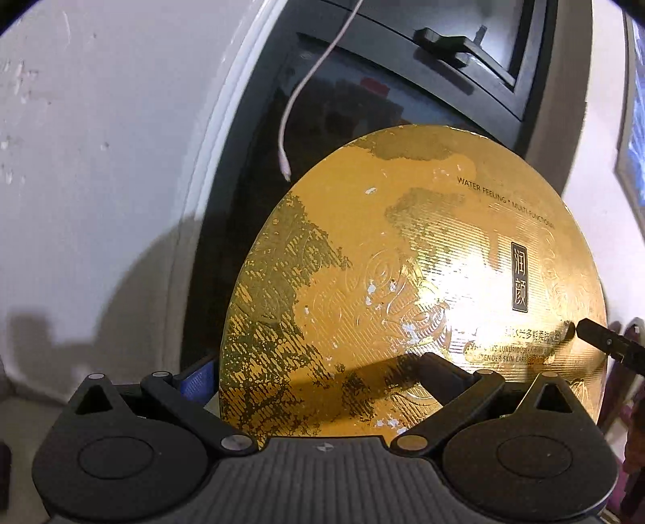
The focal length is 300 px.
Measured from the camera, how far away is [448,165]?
166 mm

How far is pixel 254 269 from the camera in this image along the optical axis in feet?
0.438

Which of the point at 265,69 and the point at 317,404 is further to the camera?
the point at 265,69

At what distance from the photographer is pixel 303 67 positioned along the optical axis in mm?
325

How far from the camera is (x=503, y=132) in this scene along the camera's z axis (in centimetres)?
40.4

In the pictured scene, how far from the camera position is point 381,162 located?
0.506 feet

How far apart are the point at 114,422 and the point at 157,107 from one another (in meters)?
0.296

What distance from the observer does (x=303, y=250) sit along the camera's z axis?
14.1cm

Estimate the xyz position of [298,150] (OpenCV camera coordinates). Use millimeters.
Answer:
(-39, -179, 380)

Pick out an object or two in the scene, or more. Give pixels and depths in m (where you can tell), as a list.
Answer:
- handle (456, 44): 0.304 m
- dark window (363, 113)
- white wall (101, 161): 0.235 m
- gold round box (403, 262): 0.152 m
- small black label (519, 276)
- thin white cable (298, 89)

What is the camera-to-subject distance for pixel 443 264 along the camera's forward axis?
6.27 inches

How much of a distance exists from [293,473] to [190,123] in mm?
315

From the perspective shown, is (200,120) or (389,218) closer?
(389,218)

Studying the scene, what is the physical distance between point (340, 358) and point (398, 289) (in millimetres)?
45

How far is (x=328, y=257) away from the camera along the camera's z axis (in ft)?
0.469

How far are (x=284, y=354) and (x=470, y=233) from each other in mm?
130

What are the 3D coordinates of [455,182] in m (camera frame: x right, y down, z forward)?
(0.080, -0.062, 0.168)

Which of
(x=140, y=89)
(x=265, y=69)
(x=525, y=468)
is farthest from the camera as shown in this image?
(x=265, y=69)
